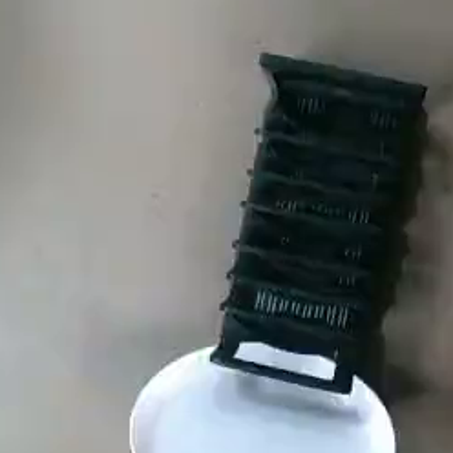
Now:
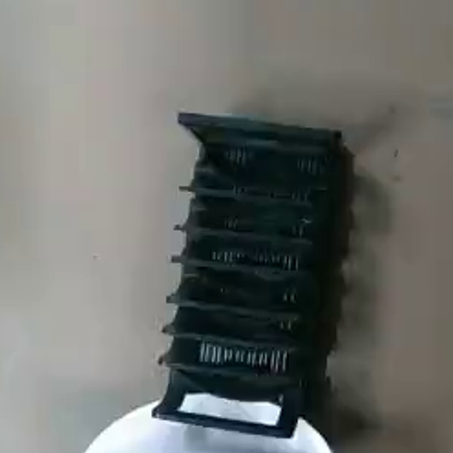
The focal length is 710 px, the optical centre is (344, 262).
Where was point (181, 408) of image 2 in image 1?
[237, 355]
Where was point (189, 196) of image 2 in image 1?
[257, 139]
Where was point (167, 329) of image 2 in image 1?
[229, 275]
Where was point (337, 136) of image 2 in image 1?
[422, 91]
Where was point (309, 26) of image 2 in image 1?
out of view
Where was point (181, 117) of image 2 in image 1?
[262, 59]
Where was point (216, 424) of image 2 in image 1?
[271, 374]
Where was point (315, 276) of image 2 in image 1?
[381, 233]
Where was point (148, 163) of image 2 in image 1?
[216, 104]
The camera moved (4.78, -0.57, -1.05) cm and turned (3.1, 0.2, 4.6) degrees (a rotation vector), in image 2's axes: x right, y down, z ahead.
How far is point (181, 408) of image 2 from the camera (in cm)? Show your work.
Match in image 1: (237, 355)
Lens distortion: small
With the camera's turn undone = (237, 355) rotated by (-3.1, -0.2, -4.6) degrees = (243, 403)
Shift in x = 243 - 181 = 62 px
Pixels from centre = 243 - 344 = -101 px
Depth = (focal length * move right - pixels from centre * move ahead) / shift = (710 * 4.78 - (-101) * (-1.05)) / 62 = (3393.8 - 106.05) / 62 = 3287.75 / 62 = 53.0 cm
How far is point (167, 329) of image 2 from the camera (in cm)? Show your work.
Match in image 1: (229, 275)
Lens distortion: small
With the camera's turn undone = (229, 275) rotated by (-3.1, -0.2, -4.6) degrees = (229, 323)
Shift in x = 229 - 167 = 62 px
Pixels from centre = 229 - 344 = -115 px
Depth = (focal length * move right - pixels from centre * move ahead) / shift = (710 * 4.78 - (-115) * (-1.05)) / 62 = (3393.8 - 120.75) / 62 = 3273.05 / 62 = 52.8 cm
